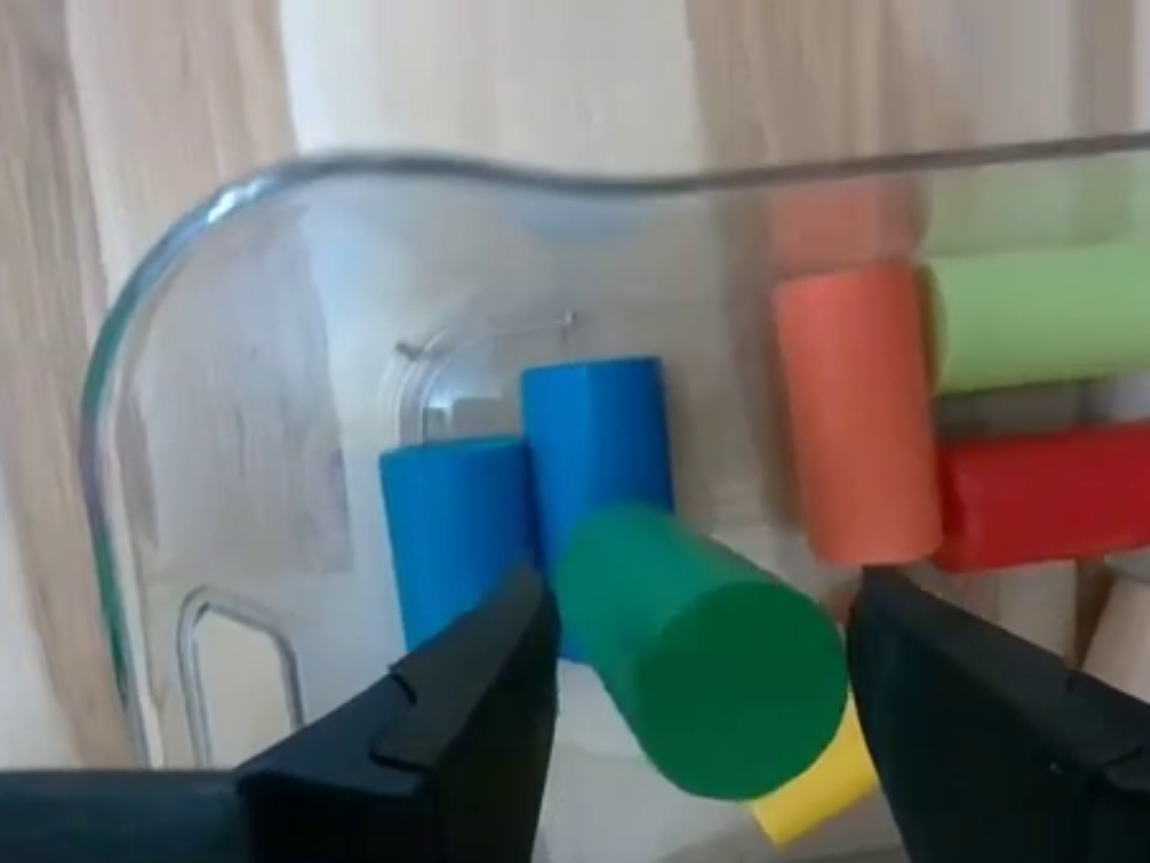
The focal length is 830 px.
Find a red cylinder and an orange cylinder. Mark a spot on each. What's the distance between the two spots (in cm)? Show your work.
Red cylinder: pixel (1074, 492), depth ≈ 17.5 cm
Orange cylinder: pixel (856, 406), depth ≈ 17.0 cm
Gap in the image plane ≈ 5.2 cm
Depth gap = 17.5 - 17.0 = 0.5 cm
Straight-line distance = √(gap in the image plane² + depth gap²) = √(5.2² + 0.5²) = 5.2 cm
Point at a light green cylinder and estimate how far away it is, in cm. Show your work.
Pixel: (1074, 311)
Edge pixels: (1074, 247), (1088, 378)
Span in the image = √((1088 - 1074)² + (378 - 247)²) = 132 px
True span ≈ 2.9 cm
Depth = focal length × true span / span in the image = 830 × 2.9 / 132 = 18.2 cm
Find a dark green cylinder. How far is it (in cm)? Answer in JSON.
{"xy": [698, 647], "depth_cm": 10.3}
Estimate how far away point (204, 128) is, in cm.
17.7
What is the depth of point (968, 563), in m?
0.18
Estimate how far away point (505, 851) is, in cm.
7.7
